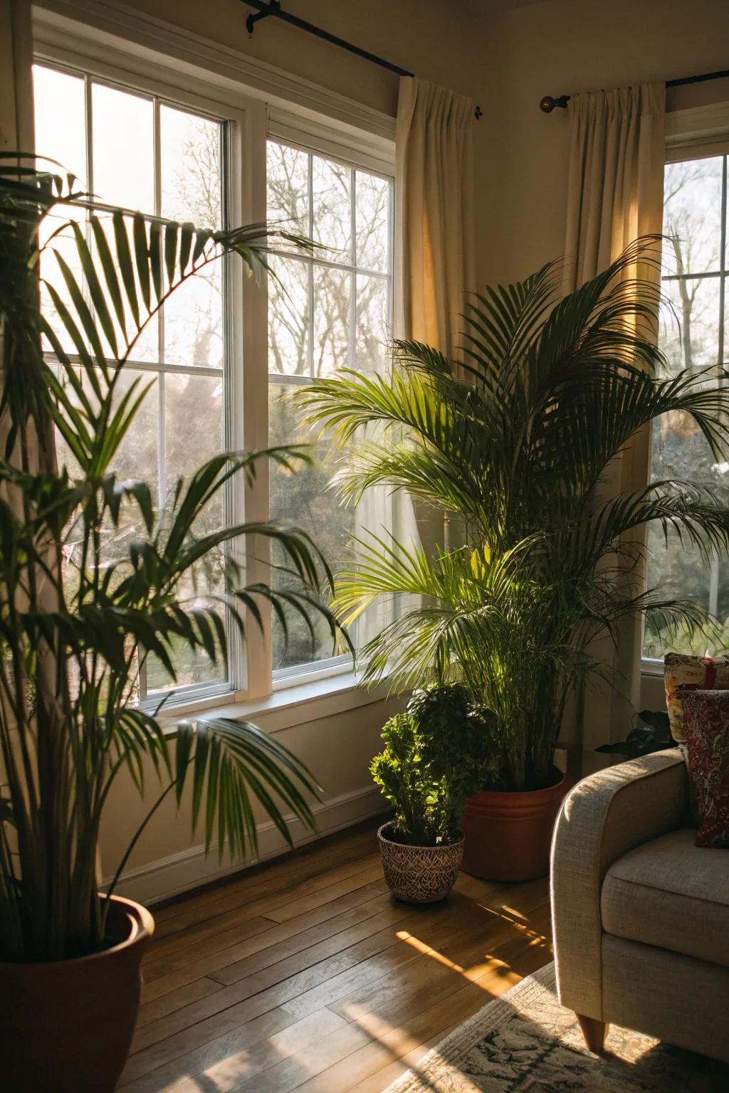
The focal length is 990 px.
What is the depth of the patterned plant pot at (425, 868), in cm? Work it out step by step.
Opposite edges: (379, 854), (462, 854)
Real size ≈ 24.4 cm
Size in pixels = 462 - 379 = 83 px
Depth = focal length · real size / size in pixels = 990 · 24.4 / 83 = 291.0 cm
